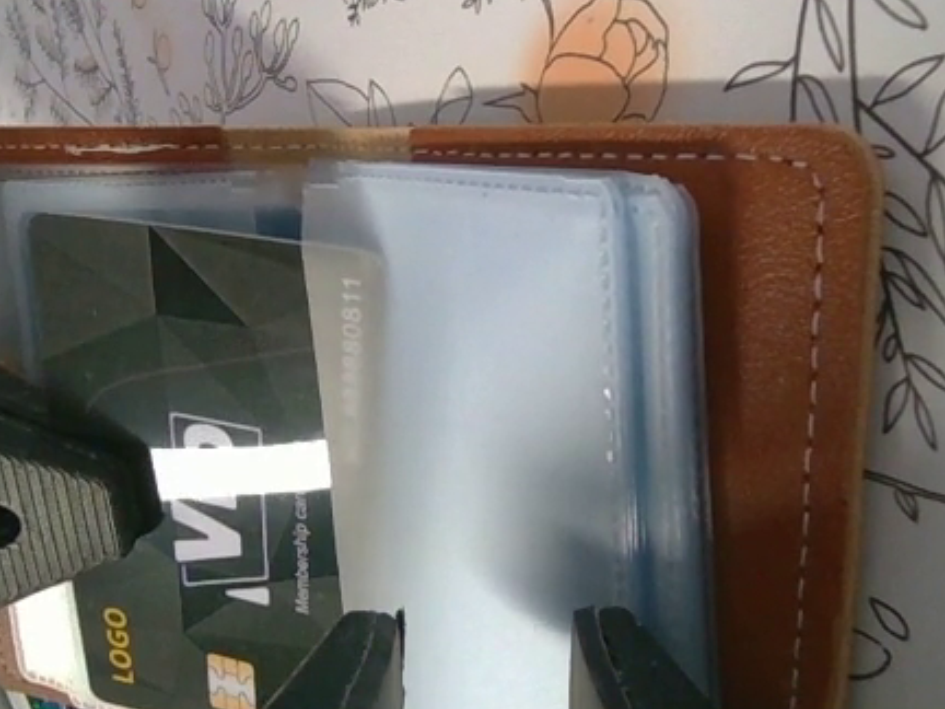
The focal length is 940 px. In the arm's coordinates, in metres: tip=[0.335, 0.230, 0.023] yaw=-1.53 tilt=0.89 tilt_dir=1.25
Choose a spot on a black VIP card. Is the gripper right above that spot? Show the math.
Black VIP card: pixel (171, 307)
Going straight down, the gripper lands at: (561, 632)
Error right in the picture ≈ -0.062 m
Error up in the picture ≈ 0.031 m
Picture right, in the arm's axes = (cos(yaw), sin(yaw)) = (cos(-1.53), sin(-1.53)) = (0.041, -0.999)
Picture up, in the arm's axes = (-sin(yaw), cos(yaw)) = (0.999, 0.041)
Move = error right × picture right + error up × picture up = -0.062 × (0.041, -0.999) + 0.031 × (0.999, 0.041) = (0.028, 0.063) m
Goal = tip + move = (0.335, 0.230) + (0.028, 0.063) = (0.363, 0.293) m
Distance to move = √(0.028² + 0.063²) = 0.069 m
Lined up (within 0.02 m)? 0.069 ≥ 0.02, so no
